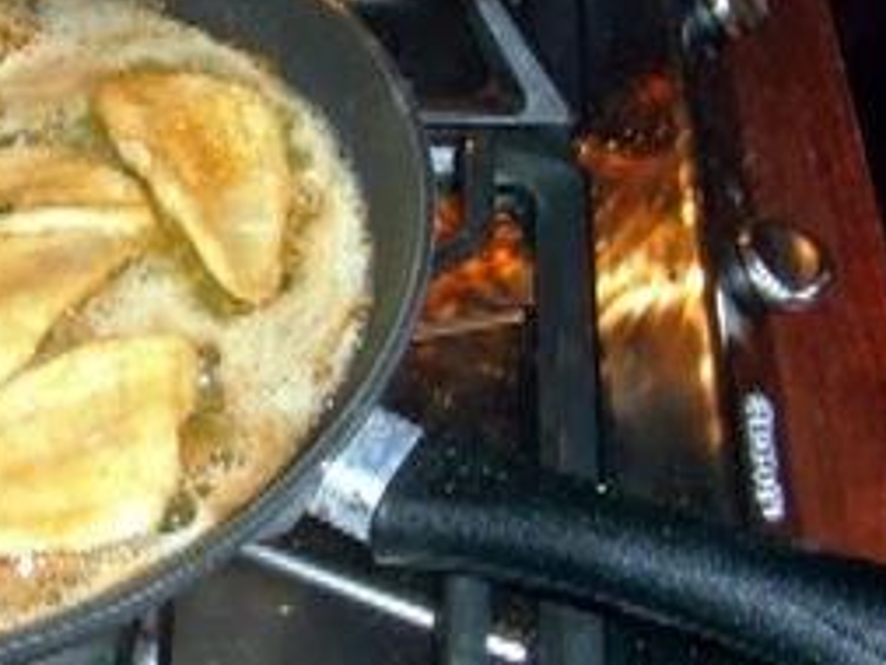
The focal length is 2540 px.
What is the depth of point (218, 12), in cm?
93.7
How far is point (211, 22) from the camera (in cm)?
94.0
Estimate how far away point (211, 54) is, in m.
0.933
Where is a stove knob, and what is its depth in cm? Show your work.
Pixel: (779, 267)
Endpoints: (733, 253), (828, 281)
Size in pixels = sqrt((828 - 733)^2 + (281 - 253)^2) = 99 px
Real size: about 3.4 cm
Distance = focal length * real size / size in pixels = 2540 * 3.4 / 99 = 87.2 cm
